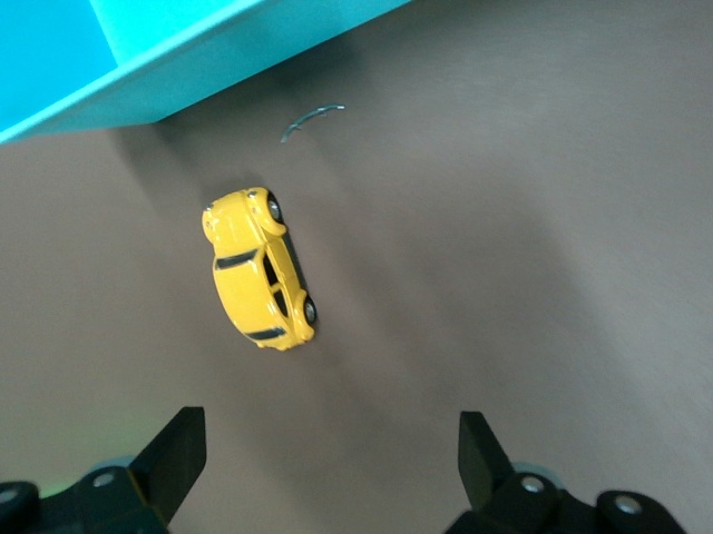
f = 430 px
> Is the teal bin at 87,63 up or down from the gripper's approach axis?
up
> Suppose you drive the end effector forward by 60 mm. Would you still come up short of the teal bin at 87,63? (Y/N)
Y
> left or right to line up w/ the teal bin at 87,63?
left
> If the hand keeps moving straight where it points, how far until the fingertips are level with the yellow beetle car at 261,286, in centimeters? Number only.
9.4
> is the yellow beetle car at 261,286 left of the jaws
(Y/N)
Y
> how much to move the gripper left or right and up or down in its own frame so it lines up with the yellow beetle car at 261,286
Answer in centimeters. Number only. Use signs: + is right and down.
-4.8, -4.6
